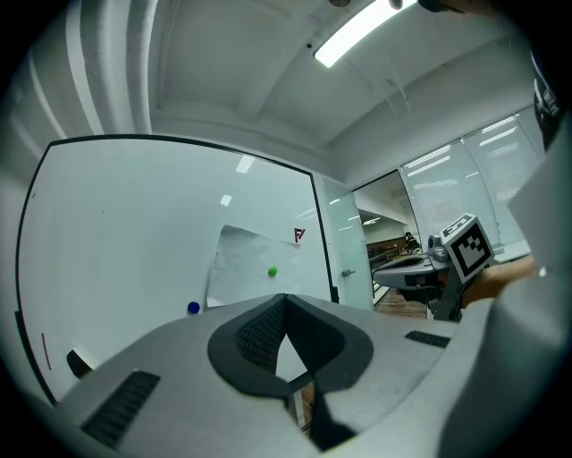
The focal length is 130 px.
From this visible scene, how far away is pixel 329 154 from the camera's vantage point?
2.743 m

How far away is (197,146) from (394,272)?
0.616 meters

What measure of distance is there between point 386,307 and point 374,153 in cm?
307.8

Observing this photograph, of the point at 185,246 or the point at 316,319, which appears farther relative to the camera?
the point at 185,246

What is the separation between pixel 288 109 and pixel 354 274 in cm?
281.3

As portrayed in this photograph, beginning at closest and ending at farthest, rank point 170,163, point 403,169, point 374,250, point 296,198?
point 170,163
point 296,198
point 403,169
point 374,250

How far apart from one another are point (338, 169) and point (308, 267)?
8.948 ft

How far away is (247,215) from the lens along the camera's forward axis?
0.421 meters

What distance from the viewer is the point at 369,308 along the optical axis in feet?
6.325

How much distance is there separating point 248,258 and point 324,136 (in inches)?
118.66

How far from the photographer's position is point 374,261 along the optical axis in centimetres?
227.5

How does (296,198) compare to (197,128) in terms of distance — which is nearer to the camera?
(296,198)

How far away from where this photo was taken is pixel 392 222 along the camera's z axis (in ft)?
7.067

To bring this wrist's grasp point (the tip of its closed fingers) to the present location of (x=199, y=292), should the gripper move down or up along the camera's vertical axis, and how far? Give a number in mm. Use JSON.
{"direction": "down", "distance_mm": 109}

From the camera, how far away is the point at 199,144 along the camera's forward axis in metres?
0.369

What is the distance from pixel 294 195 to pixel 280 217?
13.8 centimetres

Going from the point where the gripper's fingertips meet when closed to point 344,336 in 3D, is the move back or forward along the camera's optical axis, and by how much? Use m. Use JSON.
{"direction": "back", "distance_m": 0.060}

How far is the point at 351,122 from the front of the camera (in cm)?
205.1

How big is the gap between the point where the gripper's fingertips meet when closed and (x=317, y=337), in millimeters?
45

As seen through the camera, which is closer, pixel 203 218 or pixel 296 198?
pixel 203 218

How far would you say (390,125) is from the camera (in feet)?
5.369

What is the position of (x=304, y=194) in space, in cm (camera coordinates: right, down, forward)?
(8.1, -16.0, 60.8)

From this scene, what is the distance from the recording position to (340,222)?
1.979m

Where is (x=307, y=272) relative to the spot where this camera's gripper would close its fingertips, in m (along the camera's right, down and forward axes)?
(0.070, 0.115, 0.397)

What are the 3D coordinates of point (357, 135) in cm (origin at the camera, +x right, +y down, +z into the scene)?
(139.1, -183.6, 215.2)

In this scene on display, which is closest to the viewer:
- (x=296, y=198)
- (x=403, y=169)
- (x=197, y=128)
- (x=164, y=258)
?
(x=164, y=258)

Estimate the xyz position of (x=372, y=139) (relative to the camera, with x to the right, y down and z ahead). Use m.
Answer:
(1.556, -1.628, 1.954)
